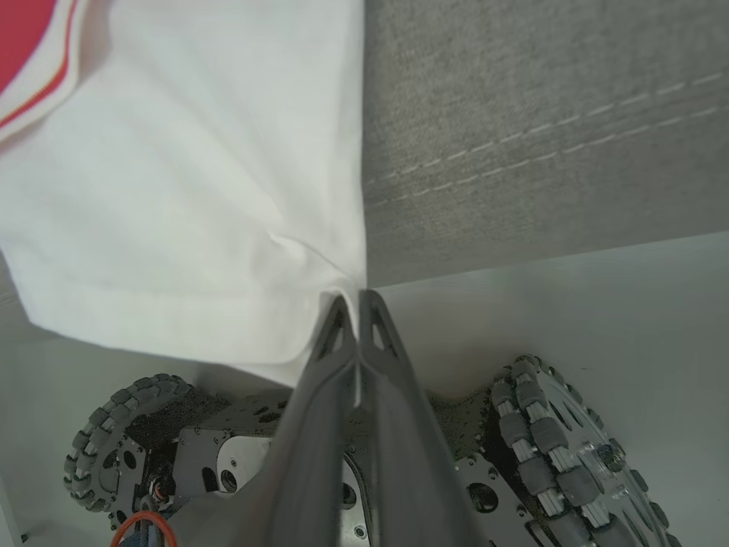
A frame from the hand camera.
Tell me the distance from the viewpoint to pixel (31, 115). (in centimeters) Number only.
11.5

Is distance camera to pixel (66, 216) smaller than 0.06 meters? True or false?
False

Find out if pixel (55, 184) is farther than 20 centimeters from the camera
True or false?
False

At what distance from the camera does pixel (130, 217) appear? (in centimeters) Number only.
12.6

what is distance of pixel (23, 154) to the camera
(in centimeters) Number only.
12.5

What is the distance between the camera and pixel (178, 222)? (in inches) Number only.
4.8

